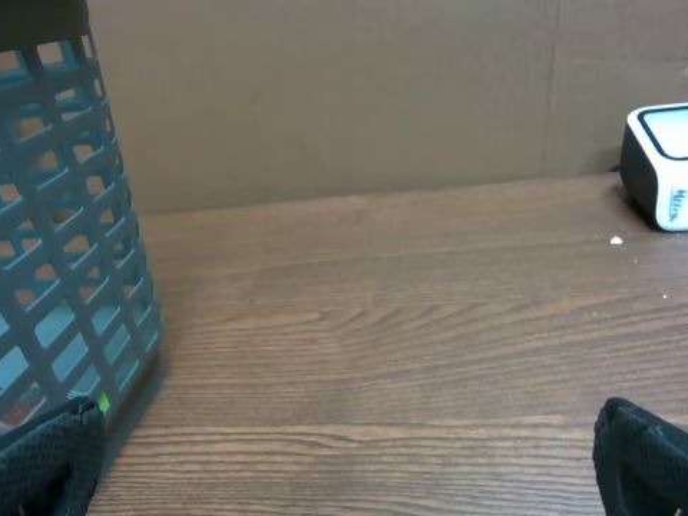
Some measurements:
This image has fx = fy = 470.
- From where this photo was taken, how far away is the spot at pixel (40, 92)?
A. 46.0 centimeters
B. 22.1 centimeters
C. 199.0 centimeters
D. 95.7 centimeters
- B.
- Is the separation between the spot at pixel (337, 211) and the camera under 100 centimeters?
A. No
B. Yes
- B.
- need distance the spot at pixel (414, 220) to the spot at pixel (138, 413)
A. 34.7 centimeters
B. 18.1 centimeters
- A.
